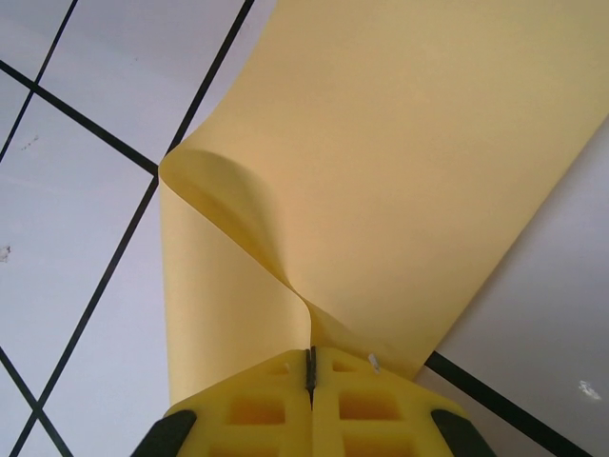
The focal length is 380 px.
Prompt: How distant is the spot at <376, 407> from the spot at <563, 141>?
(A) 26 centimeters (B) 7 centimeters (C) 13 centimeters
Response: (B) 7 centimeters

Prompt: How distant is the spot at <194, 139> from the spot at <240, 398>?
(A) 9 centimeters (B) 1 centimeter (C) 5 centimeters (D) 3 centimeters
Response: (A) 9 centimeters

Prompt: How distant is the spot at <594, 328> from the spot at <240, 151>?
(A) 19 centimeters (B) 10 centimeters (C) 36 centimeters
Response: (B) 10 centimeters

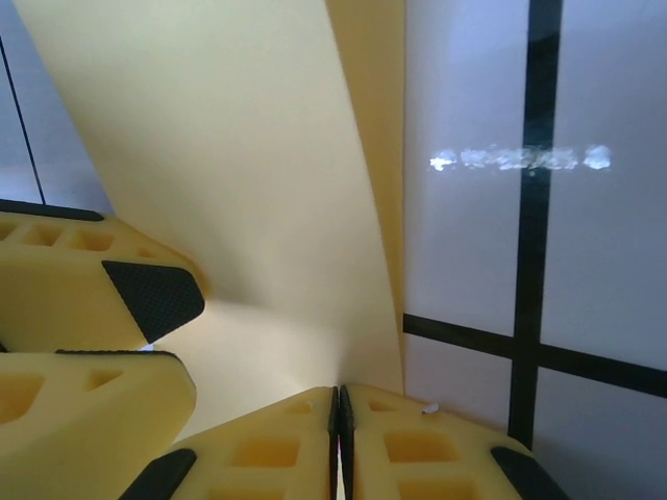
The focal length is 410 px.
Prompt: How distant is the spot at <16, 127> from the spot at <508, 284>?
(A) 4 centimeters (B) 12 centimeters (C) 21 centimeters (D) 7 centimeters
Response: (C) 21 centimeters

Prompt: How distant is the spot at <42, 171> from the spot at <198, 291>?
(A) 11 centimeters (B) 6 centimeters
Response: (A) 11 centimeters

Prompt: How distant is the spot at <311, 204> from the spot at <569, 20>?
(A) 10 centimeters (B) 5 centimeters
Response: (B) 5 centimeters

